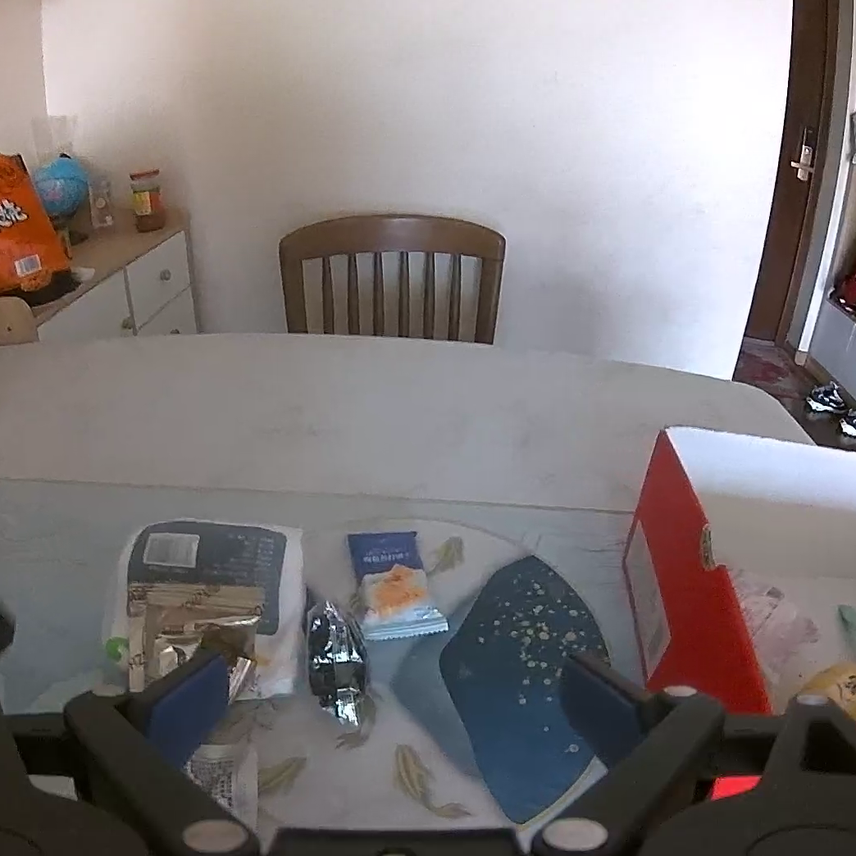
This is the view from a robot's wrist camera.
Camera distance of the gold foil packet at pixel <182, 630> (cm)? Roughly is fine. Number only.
28
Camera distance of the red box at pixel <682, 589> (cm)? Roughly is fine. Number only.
29
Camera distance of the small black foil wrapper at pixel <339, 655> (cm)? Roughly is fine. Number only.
30
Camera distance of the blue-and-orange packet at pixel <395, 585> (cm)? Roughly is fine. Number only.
37
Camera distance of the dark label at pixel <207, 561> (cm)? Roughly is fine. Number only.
33
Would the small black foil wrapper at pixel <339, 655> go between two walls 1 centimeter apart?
No.
